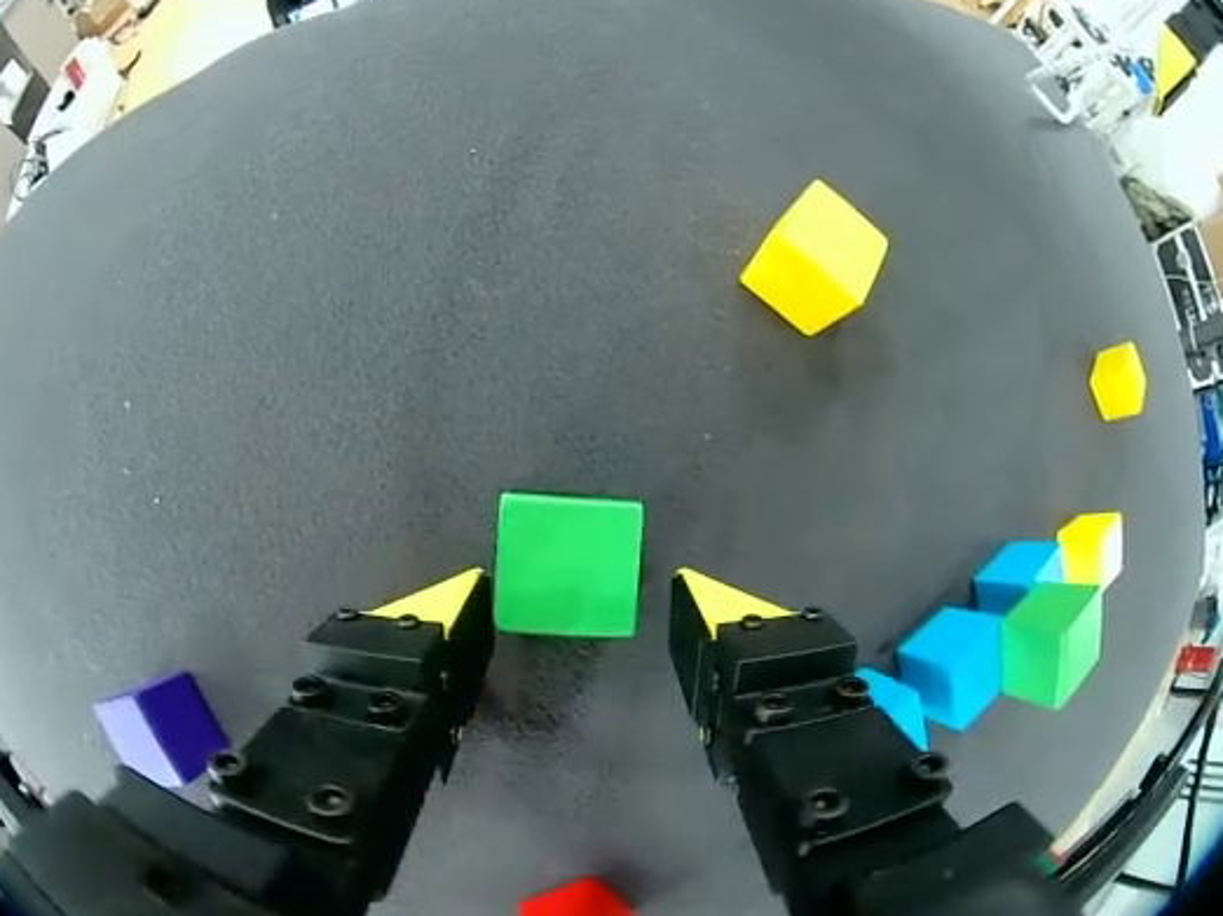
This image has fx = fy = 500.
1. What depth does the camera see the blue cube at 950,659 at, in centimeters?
10.9 cm.
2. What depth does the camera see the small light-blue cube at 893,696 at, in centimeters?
10.6 cm.
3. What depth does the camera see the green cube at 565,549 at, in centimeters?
9.8 cm.
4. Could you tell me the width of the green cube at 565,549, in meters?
0.029 m.
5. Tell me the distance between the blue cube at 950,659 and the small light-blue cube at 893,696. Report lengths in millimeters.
24 mm.
